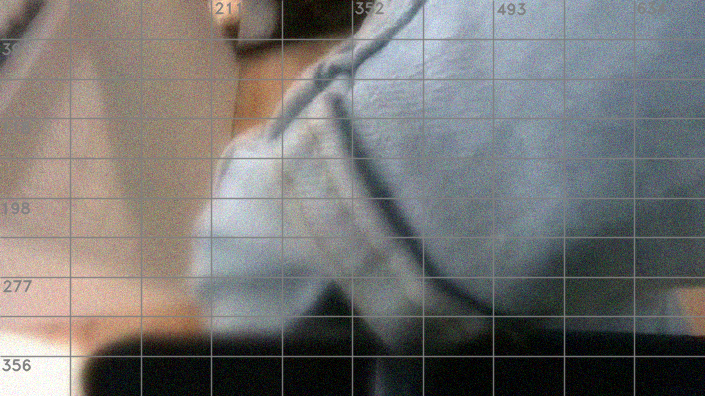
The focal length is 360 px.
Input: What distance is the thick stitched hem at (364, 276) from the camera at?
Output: 75 millimeters
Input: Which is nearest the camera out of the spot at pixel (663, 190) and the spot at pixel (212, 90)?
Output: the spot at pixel (663, 190)
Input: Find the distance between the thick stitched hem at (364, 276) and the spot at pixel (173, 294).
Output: 278 millimeters
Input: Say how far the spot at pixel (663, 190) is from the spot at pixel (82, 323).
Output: 443 millimeters
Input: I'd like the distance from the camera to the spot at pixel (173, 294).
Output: 298 millimeters
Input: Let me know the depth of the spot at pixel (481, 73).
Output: 77 millimeters
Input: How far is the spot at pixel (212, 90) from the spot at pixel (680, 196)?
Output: 405 millimeters
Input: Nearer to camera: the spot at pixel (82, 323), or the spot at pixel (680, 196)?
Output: the spot at pixel (680, 196)
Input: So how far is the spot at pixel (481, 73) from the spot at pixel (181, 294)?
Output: 306 millimeters
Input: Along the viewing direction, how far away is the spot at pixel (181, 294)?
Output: 303 millimeters
